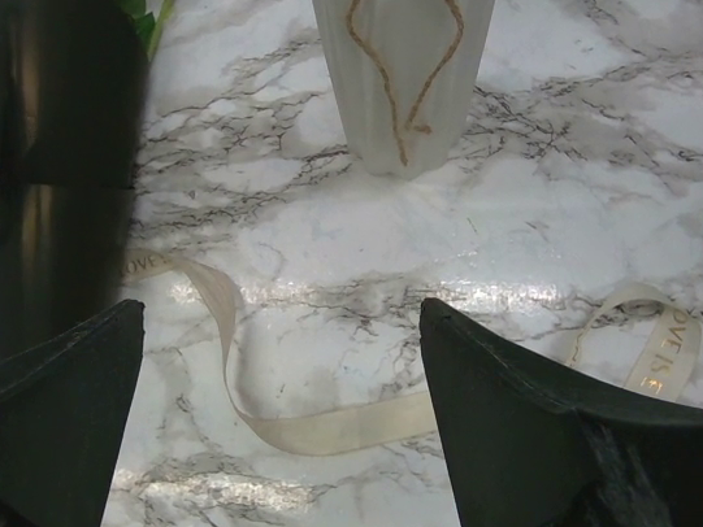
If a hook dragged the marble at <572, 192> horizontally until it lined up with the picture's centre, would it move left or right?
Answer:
Left.
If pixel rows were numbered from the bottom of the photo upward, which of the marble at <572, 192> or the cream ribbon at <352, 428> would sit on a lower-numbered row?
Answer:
The cream ribbon.
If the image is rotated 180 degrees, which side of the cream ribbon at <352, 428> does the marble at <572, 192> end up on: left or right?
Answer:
Left.
